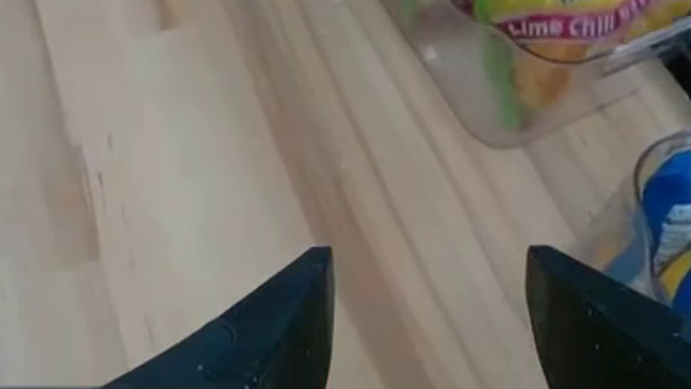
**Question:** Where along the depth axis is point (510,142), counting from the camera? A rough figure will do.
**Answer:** 36 cm.

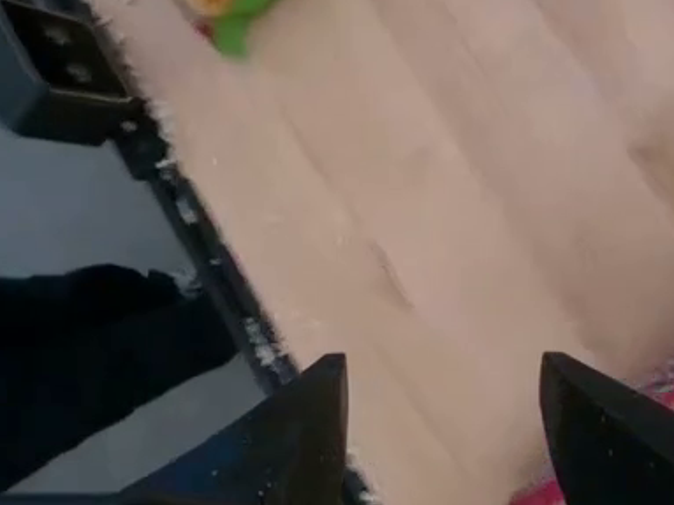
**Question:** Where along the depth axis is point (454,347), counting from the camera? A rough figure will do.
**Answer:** 21 cm.

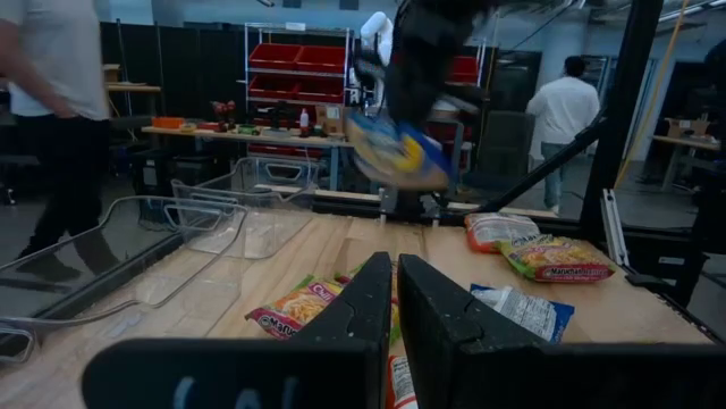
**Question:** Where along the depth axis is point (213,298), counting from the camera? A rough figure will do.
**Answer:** 45 cm.

